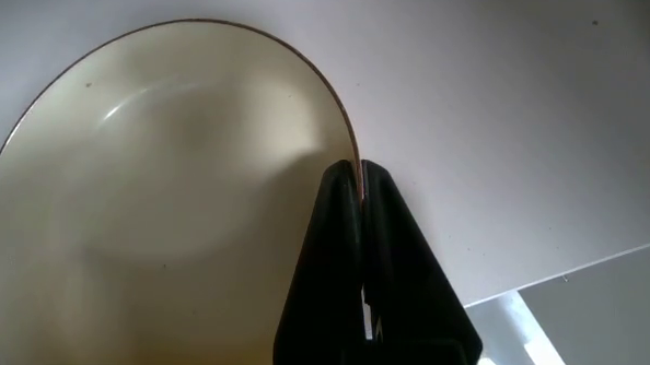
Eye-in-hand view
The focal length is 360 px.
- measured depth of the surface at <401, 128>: 0.15 m
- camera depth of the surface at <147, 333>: 0.15 m
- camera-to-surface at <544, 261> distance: 0.14 m
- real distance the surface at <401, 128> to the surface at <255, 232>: 0.08 m
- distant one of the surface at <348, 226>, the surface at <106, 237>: the surface at <106, 237>
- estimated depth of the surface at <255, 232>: 0.15 m
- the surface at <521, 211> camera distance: 0.14 m
